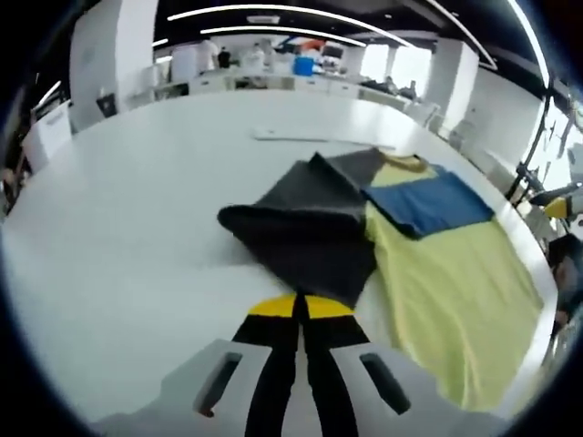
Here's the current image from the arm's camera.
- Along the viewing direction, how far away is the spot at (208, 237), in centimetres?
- approx. 15.4 cm
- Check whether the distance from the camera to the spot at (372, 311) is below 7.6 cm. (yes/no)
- no
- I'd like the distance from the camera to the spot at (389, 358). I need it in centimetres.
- approx. 4.9 cm
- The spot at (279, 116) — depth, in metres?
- approx. 0.417 m
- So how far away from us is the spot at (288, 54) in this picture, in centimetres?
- approx. 161.1 cm
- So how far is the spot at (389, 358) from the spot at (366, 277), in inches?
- approx. 3.6 in
